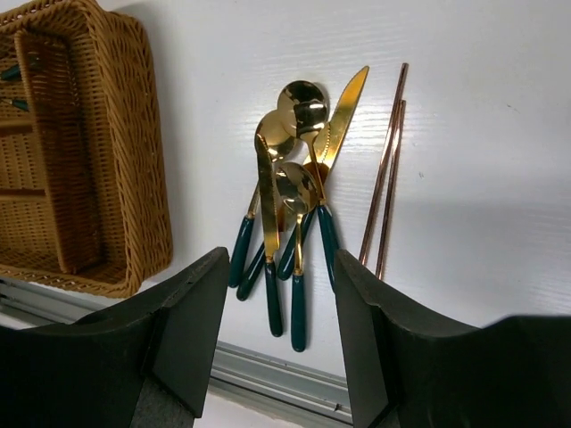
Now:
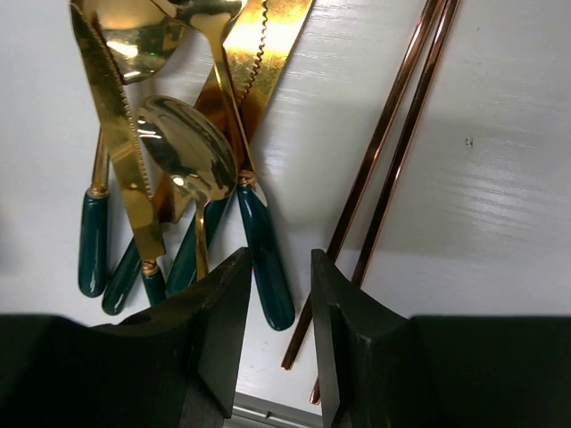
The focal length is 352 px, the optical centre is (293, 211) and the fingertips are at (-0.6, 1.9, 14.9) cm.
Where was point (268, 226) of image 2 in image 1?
[332, 227]
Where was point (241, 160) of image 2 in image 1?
[319, 192]
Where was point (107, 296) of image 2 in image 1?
[241, 285]
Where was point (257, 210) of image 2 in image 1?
[327, 218]
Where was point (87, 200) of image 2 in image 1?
[244, 220]
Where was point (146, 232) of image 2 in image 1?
[271, 235]
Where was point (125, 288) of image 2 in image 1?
[252, 279]
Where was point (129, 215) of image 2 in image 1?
[263, 226]
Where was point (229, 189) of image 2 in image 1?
[314, 206]
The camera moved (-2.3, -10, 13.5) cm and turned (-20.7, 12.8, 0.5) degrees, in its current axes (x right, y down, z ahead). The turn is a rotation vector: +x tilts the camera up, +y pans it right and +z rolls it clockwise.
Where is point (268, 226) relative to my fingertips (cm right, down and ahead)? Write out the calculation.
In image 1: (332, 227)
Lens distortion: small
Without the rotation = (332, 227) rotated by (20.7, -12.8, -0.5) degrees = (252, 95)
Shift in y = 95 - 226 = -131 px
Pixels from centre = 95 - 211 = -116 px
Depth = (focal length * move down - pixels from centre * move ahead) / shift = (352 * (-10) - (-116) * 13.5) / (-131) = (-3520 - (-1566)) / (-131) = -1954 / (-131) = 14.9 cm
Right of the camera = (x - centre x) * depth / focal length = (268 - 293) * 14.9 / 352 = -1.1 cm
Down from the camera = (y - centre y) * depth / focal length = (226 - 211) * 14.9 / 352 = 0.6 cm
From the fingertips = (right, down, depth) - fingertips = (-1.1, 0.6, 14.9) - (-0.6, 1.9, 14.9) = (-0.5, -1.3, 0.0) cm
Would the fingertips close on that exact spot? maybe
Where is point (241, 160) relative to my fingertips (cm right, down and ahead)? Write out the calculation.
In image 1: (319, 192)
Lens distortion: small
Without the rotation = (319, 192) rotated by (20.7, -12.8, -0.5) degrees = (237, 55)
Shift in y = 55 - 160 = -105 px
Pixels from centre = 55 - 211 = -156 px
Depth = (focal length * move down - pixels from centre * move ahead) / shift = (352 * (-10) - (-156) * 13.5) / (-105) = (-3520 - (-2106)) / (-105) = -1414 / (-105) = 13.5 cm
Right of the camera = (x - centre x) * depth / focal length = (241 - 293) * 13.5 / 352 = -2.0 cm
Down from the camera = (y - centre y) * depth / focal length = (160 - 211) * 13.5 / 352 = -2.0 cm
From the fingertips = (right, down, depth) - fingertips = (-2.0, -2.0, 13.5) - (-0.6, 1.9, 14.9) = (-1.4, -3.9, -1.4) cm
Would the fingertips close on that exact spot? no
